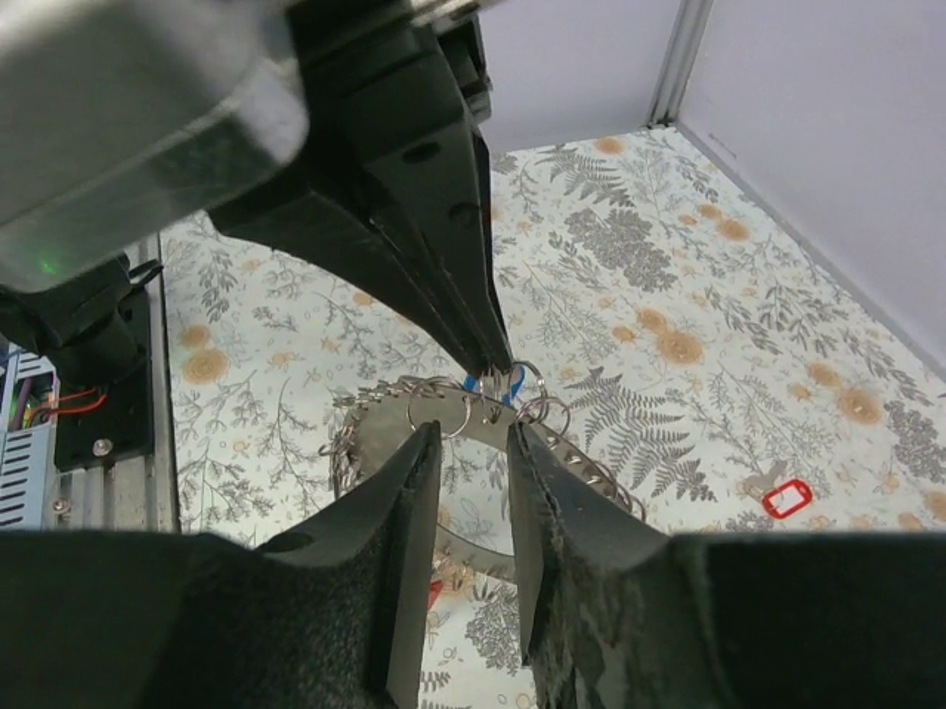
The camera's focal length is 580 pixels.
What is the separation between the fingertips and the red key tag at (793, 495)?
Options: 7.7 inches | 16.9 inches | 3.5 inches | 1.6 inches
16.9 inches
